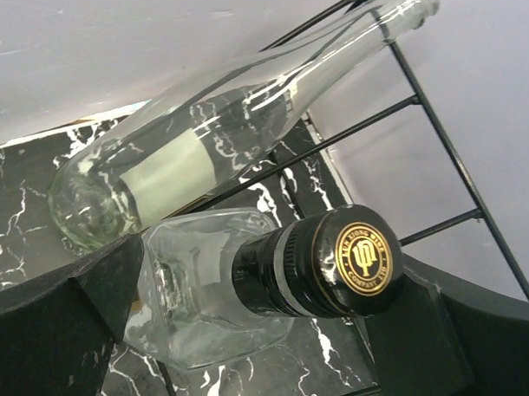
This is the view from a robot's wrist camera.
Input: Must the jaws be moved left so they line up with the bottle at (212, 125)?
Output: Yep
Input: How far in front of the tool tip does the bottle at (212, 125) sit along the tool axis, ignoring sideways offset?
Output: Approximately 13.9cm.
